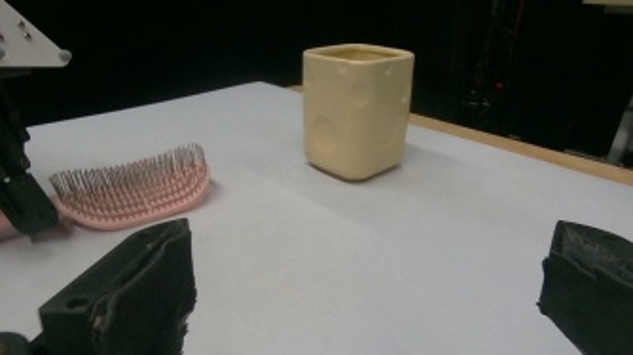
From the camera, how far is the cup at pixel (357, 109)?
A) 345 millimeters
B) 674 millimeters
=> A) 345 millimeters
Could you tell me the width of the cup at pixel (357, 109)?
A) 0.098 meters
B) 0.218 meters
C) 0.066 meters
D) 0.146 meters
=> A) 0.098 meters
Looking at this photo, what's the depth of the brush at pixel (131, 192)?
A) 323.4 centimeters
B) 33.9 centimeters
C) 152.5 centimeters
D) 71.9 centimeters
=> B) 33.9 centimeters
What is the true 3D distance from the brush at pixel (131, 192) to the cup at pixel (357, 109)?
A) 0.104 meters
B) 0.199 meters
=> B) 0.199 meters
